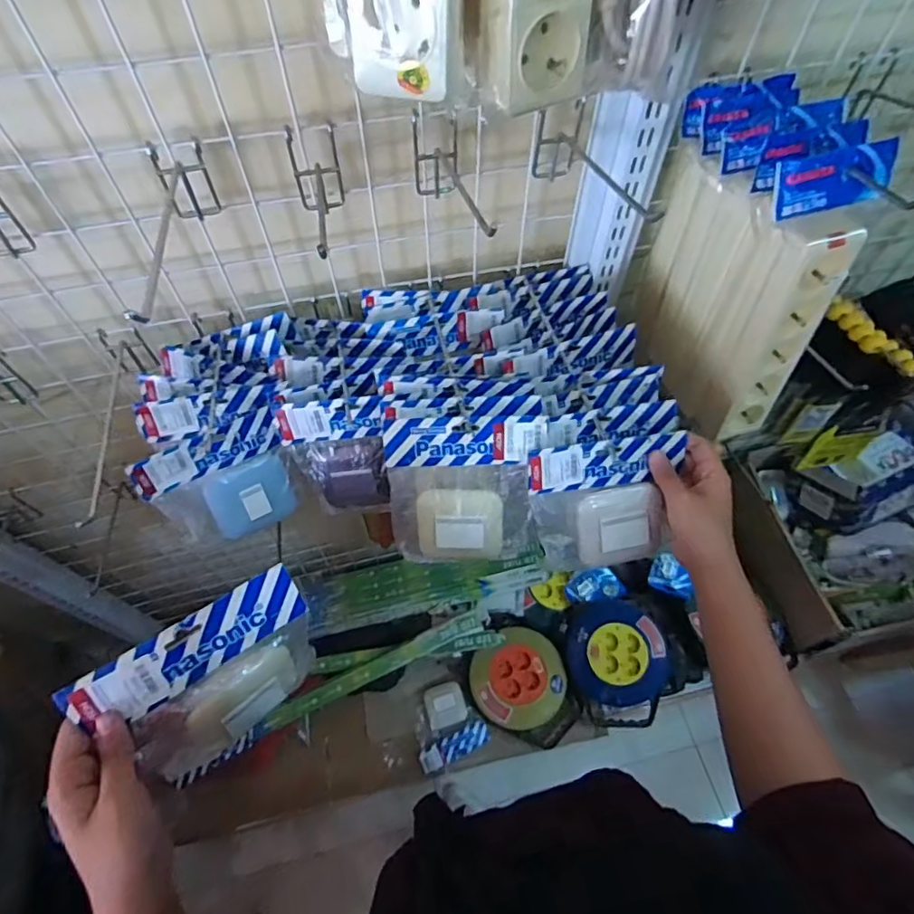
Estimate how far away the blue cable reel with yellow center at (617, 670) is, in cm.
120.0
